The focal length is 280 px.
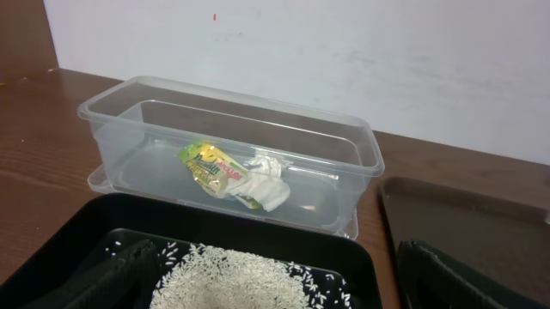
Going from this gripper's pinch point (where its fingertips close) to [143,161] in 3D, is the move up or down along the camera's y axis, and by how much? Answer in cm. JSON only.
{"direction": "up", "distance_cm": 2.6}

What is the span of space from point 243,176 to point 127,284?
22.1 cm

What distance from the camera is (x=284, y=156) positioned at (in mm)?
273

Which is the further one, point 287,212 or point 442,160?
point 442,160

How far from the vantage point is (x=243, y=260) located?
27.7 cm

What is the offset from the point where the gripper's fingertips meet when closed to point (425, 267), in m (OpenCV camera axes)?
(0.044, -0.001, -0.015)

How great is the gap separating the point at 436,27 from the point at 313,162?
43.2 centimetres

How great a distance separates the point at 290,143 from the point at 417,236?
0.20 m

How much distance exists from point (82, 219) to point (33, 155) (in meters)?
0.20

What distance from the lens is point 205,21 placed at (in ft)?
1.80

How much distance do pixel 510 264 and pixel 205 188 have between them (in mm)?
374

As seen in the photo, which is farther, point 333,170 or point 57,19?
point 57,19

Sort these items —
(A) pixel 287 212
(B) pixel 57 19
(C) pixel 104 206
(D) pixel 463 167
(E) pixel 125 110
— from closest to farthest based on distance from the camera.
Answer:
1. (C) pixel 104 206
2. (A) pixel 287 212
3. (E) pixel 125 110
4. (D) pixel 463 167
5. (B) pixel 57 19

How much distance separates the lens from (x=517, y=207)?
434mm

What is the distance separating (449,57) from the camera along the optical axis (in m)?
0.54

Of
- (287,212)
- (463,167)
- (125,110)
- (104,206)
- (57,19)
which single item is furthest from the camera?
(57,19)

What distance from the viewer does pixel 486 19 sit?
500mm

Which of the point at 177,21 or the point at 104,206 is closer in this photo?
the point at 104,206

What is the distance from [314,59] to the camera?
0.56 m

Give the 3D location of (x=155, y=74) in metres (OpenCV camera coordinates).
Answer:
(-0.269, -0.179, 0.616)

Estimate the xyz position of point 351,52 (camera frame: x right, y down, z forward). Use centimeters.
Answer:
(14.6, -20.2, 55.1)

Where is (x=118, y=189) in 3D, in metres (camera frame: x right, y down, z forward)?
(-0.191, 0.041, 0.334)

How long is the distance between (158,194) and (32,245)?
120 millimetres

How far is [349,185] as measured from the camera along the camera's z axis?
0.29m

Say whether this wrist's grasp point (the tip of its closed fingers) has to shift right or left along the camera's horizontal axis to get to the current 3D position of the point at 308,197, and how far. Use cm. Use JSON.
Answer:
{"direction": "right", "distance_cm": 3.5}

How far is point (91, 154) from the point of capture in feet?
1.27

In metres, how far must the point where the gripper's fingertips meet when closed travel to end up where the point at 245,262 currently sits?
0.20
